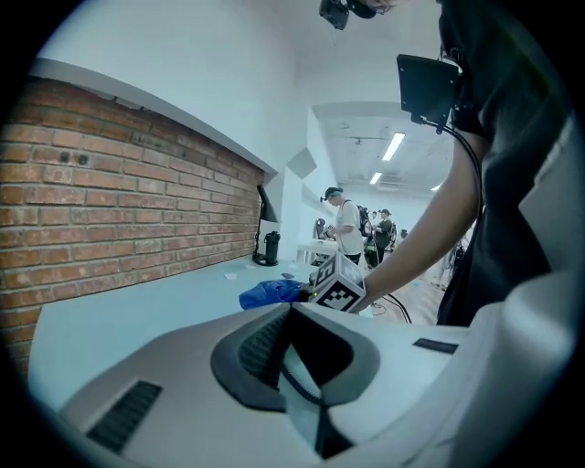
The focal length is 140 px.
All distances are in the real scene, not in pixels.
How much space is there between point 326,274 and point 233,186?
2.685ft

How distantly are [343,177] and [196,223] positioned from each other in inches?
204.04

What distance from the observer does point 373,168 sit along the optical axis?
384.6 centimetres

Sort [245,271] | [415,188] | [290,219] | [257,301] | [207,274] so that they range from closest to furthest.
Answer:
[257,301] < [207,274] < [245,271] < [290,219] < [415,188]

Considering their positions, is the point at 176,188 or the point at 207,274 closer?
the point at 176,188

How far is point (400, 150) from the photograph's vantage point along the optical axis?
2.589 meters

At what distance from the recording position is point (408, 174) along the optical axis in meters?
3.556

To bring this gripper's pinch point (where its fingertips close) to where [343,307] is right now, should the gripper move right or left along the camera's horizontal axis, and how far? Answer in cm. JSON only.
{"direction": "right", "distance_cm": 7.2}

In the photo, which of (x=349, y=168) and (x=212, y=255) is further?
(x=349, y=168)

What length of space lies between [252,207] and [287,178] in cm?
36.3

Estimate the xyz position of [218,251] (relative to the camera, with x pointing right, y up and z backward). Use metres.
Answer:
(-0.440, -0.111, -0.763)

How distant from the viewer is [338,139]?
9.142 ft

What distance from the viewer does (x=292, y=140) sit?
97.3 cm

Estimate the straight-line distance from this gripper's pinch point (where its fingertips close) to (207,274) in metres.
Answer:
0.657

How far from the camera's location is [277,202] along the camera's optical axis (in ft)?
3.509

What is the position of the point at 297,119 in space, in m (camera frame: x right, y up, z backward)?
(0.040, 0.948, -0.952)

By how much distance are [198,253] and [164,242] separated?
0.190 m

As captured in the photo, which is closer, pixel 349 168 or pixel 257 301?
pixel 257 301

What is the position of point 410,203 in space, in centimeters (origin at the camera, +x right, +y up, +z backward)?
(406.6, 103.5, -384.5)

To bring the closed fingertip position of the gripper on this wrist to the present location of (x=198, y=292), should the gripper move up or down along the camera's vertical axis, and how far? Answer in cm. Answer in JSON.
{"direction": "down", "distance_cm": 17.0}

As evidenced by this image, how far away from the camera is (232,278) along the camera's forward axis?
60.3 cm

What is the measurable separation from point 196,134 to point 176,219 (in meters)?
0.426

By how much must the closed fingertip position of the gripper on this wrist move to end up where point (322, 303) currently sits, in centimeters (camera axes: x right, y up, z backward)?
(3.8, -5.6, -9.0)

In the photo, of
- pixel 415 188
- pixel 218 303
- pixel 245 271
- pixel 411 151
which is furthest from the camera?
pixel 415 188

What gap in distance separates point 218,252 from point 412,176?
5.788 meters

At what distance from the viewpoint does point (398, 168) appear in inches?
135.64

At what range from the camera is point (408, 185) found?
391.1 centimetres
